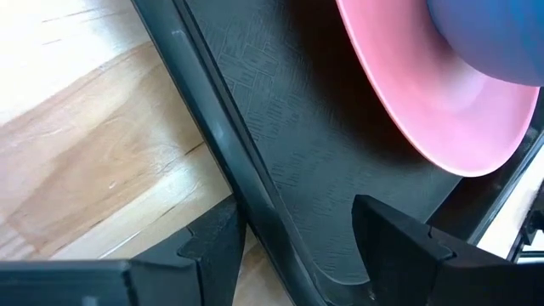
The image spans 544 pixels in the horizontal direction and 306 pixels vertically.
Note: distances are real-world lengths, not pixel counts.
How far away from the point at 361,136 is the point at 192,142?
8.4cm

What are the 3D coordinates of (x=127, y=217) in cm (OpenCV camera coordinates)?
(-5.0, 2.1, 9.2)

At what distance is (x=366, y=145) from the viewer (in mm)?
143

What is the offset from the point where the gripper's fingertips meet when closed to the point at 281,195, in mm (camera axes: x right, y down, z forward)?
(-7, -2, 7)

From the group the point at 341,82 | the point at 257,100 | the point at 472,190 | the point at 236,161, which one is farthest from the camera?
the point at 472,190

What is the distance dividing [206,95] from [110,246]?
59mm

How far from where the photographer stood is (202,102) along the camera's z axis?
0.080m

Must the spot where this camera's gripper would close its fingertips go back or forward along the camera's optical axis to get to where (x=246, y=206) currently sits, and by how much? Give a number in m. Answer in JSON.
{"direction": "back", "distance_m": 0.020}

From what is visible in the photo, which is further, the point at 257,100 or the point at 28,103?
the point at 257,100

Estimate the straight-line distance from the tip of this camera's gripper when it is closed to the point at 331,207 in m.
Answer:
0.028

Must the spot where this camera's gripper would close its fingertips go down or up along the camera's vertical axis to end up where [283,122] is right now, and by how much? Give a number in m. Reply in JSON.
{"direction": "up", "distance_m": 0.033}

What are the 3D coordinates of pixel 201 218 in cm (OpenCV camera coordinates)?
(-2.1, 1.8, 8.1)

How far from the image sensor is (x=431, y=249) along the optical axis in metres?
0.062

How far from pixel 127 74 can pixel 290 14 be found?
0.069 metres

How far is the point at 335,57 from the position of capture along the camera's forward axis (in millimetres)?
129

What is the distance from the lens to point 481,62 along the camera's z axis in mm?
142

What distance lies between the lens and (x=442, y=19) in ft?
0.466

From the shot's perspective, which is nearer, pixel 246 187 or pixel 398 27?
pixel 246 187

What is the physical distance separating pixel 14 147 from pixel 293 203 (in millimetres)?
96

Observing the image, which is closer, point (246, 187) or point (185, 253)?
point (185, 253)

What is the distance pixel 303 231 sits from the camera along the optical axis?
0.124m

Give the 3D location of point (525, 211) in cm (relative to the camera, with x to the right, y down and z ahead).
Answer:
(24.2, 5.3, 26.2)

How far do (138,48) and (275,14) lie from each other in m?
0.055

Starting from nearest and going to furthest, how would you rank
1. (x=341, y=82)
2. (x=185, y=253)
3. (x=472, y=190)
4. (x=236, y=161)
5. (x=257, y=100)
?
1. (x=185, y=253)
2. (x=236, y=161)
3. (x=257, y=100)
4. (x=341, y=82)
5. (x=472, y=190)

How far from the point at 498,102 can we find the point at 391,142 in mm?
99

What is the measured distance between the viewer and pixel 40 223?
0.265 feet

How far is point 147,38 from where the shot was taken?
94mm
